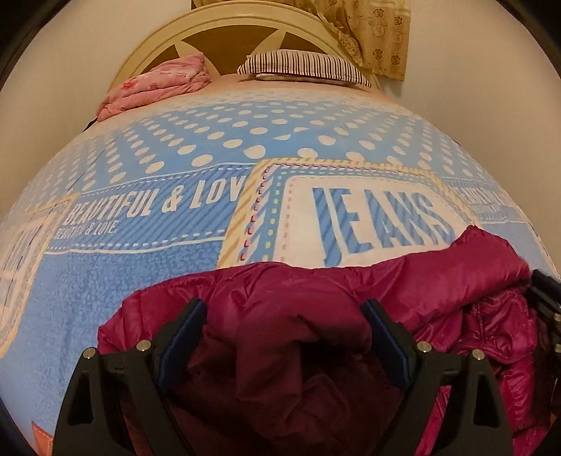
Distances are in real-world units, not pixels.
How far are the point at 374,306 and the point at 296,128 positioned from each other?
33.7cm

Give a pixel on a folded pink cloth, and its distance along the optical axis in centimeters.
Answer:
[157, 84], 61.6 centimeters

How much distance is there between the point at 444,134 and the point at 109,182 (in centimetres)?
90.8

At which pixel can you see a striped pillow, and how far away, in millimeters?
(301, 65), 748 millimeters

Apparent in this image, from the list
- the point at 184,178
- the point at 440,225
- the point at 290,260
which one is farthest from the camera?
the point at 184,178

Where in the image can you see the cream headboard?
(217, 21)

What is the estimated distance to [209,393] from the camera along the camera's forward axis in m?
0.079

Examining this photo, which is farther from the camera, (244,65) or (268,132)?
(244,65)

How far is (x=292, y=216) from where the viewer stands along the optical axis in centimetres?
19.3

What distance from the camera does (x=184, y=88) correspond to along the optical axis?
2.171 feet

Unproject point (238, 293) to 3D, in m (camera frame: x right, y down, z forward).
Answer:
(-0.023, 0.026, 0.108)

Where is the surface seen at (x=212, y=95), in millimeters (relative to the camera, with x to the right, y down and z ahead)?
(-236, -491, 576)

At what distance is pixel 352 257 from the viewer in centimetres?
16.6

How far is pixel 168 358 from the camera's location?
6.2 centimetres

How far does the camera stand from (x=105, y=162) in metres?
0.284

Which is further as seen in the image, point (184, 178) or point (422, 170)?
point (422, 170)

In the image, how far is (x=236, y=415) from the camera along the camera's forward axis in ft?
0.248

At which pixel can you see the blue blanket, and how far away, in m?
(147, 280), 0.144 m

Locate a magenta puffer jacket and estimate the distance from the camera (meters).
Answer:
(403, 291), 0.114 meters

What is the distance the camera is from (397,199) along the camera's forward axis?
222 mm

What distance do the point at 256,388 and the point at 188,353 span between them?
0.033 metres

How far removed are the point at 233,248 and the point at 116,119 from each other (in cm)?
82.9
